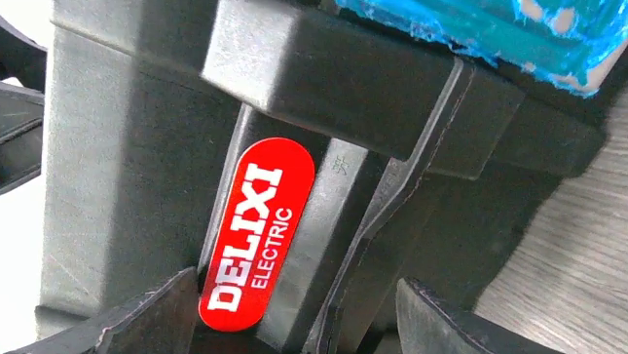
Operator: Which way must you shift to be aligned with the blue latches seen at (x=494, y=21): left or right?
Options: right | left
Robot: right
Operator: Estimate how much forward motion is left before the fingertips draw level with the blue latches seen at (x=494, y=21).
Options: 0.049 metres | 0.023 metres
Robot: 0.023 metres
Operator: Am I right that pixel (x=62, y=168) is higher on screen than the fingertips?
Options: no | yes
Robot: yes
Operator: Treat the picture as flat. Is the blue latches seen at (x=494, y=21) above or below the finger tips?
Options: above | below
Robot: above
